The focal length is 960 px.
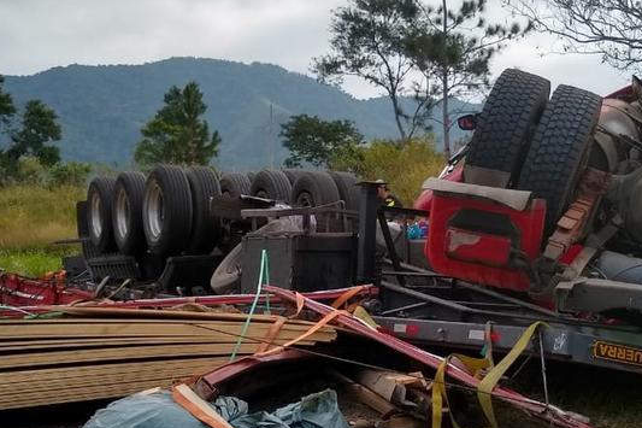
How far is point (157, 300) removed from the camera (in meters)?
6.18

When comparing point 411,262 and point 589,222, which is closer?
point 589,222

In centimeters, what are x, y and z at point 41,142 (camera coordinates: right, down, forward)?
(-1782, -451, 6308)

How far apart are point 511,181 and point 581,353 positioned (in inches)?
40.4

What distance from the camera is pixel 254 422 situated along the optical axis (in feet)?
14.4

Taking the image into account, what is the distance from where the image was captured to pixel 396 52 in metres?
35.9

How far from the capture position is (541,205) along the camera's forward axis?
4.93 metres

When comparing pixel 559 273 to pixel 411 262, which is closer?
pixel 559 273

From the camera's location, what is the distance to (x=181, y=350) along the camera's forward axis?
201 inches

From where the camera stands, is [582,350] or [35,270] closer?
[582,350]

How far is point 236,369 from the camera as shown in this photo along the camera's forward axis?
4.86 m

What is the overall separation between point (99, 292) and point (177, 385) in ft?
10.6

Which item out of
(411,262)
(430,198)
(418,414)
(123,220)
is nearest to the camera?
(418,414)

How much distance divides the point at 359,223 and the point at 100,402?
204 cm

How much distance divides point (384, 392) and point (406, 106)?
36366 mm

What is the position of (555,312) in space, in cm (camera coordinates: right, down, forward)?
(126, 53, 503)

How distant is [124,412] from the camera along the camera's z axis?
431 cm

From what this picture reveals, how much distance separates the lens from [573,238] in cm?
499

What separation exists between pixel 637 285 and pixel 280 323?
6.22 feet

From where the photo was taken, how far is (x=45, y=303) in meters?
8.02

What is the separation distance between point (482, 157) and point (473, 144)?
0.33ft

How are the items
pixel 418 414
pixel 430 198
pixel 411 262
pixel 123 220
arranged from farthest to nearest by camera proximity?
pixel 123 220 → pixel 411 262 → pixel 430 198 → pixel 418 414

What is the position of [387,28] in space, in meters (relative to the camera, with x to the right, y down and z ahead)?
(2.48, -6.87, 35.64)
